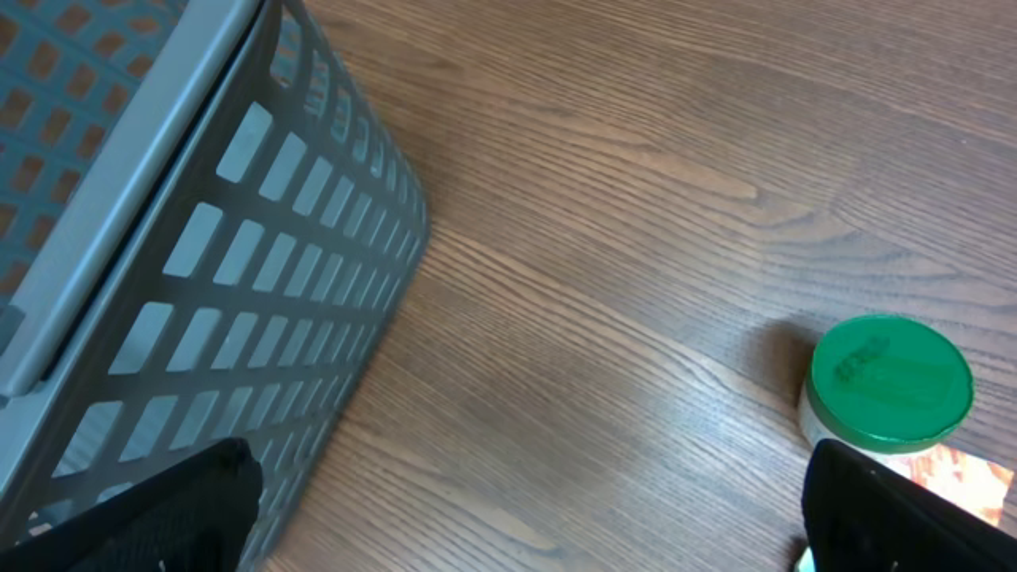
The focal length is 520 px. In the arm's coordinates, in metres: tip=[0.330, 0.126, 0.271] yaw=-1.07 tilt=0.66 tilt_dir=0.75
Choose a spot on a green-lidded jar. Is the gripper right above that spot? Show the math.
Green-lidded jar: pixel (887, 390)
Spot straight below the gripper: (579, 404)
Error right in the image ≈ 0.154 m
Error up in the image ≈ 0.013 m
Image right, in the arm's axes = (cos(yaw), sin(yaw)) = (cos(-1.07), sin(-1.07)) = (0.480, -0.877)
Image up, in the arm's axes = (-sin(yaw), cos(yaw)) = (0.877, 0.480)
Move = error right * image right + error up * image up = 0.154 * (0.480, -0.877) + 0.013 * (0.877, 0.480) = (0.085, -0.129) m
New position = tip + move = (0.330, 0.126) + (0.085, -0.129) = (0.415, -0.003) m
Distance to move = sqrt(0.085^2 + (-0.129)^2) = 0.154 m
Lined up (within 0.02 m)? 0.154 >= 0.02, so no
